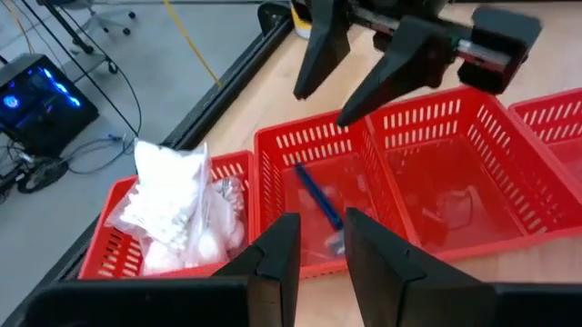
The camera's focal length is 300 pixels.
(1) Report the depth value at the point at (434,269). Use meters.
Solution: Looks like 0.063 meters.
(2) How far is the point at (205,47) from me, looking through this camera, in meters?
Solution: Depth: 2.427 meters.
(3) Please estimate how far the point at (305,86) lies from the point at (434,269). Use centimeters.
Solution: 17.6 centimeters
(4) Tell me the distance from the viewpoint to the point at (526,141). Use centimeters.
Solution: Somewhere near 23.2 centimeters.
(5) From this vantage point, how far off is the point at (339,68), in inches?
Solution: About 16.9 inches.
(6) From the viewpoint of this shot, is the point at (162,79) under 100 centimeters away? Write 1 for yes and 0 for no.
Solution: 0
